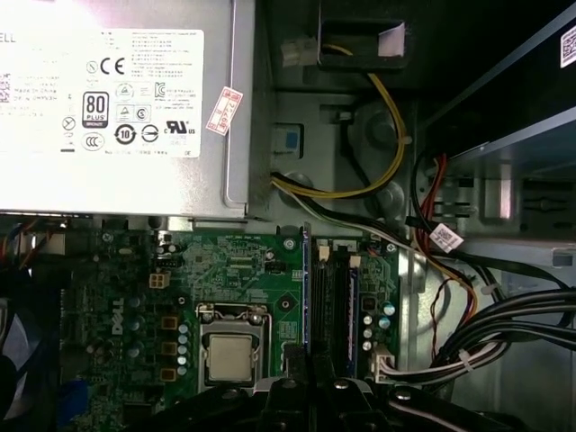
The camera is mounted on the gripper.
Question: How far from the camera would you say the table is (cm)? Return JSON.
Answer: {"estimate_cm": null}

